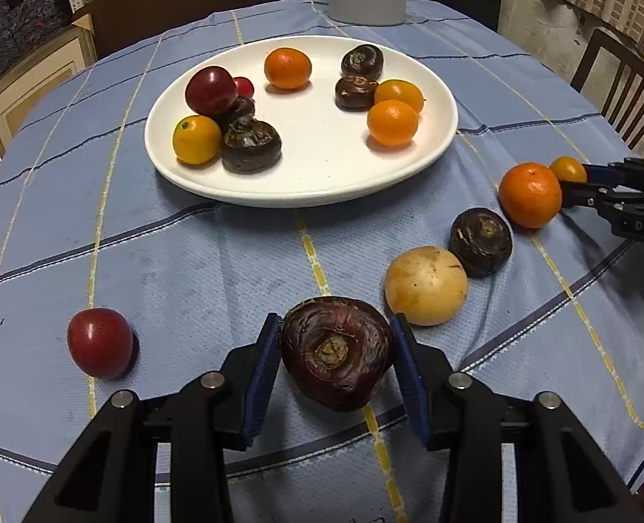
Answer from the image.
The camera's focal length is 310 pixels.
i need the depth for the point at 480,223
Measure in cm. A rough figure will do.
Around 16 centimetres.
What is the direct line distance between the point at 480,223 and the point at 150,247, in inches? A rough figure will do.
Best guess: 8 inches.
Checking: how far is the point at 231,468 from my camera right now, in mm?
Roughly 122 millimetres.
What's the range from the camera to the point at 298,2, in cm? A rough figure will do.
48 centimetres or so.
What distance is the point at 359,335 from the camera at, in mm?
106 millimetres.
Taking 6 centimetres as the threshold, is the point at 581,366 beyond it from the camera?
yes
